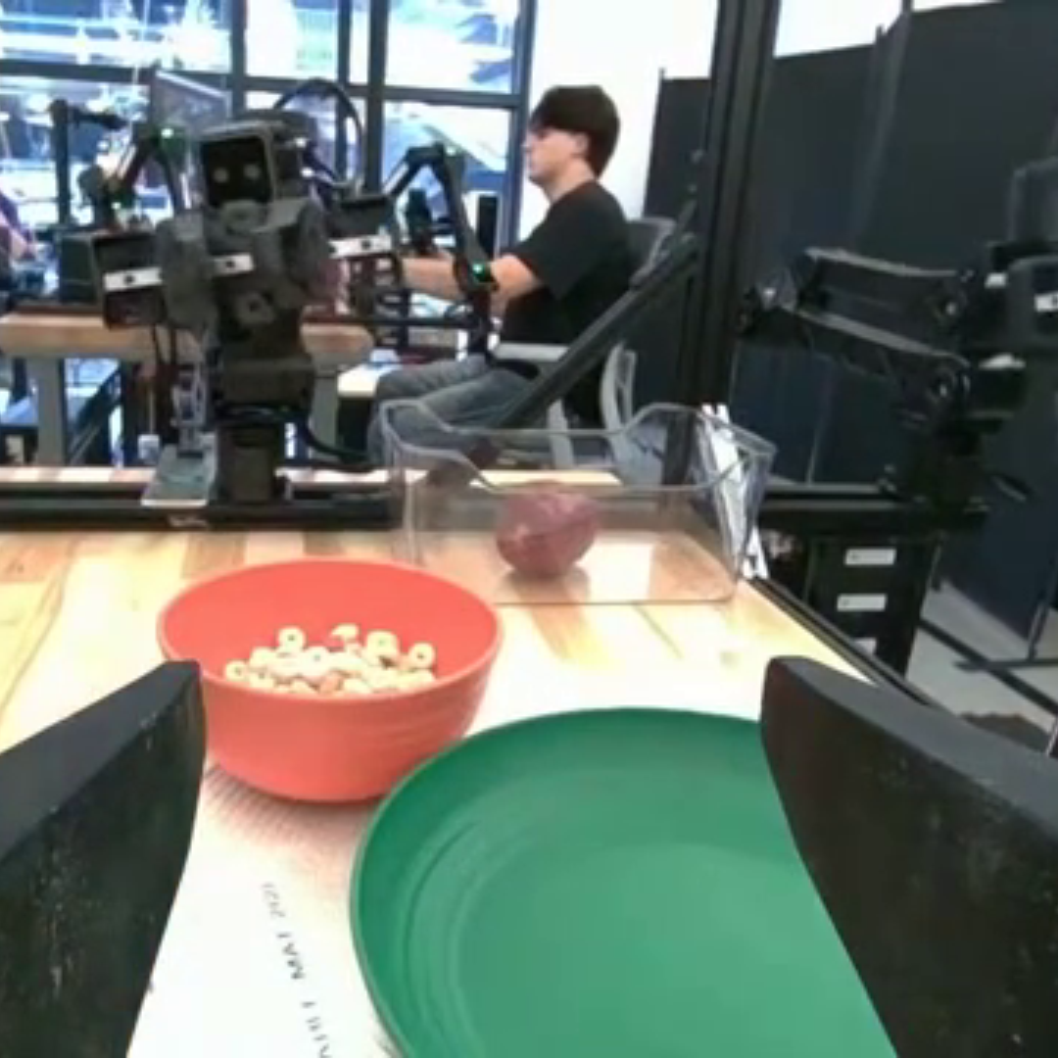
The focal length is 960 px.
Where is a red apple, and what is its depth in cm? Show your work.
Position in the image: (551, 515)
Edges: (498, 531), (598, 531)
Span in pixels = 598 - 498 = 100 px
Physical span ≈ 6.8 cm
Distance = focal length × physical span / span in pixels = 960 × 6.8 / 100 = 65.3 cm
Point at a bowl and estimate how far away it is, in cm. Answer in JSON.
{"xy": [315, 747], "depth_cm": 36.9}
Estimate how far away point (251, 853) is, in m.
0.376
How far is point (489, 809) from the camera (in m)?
0.380
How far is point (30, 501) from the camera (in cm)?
74.6
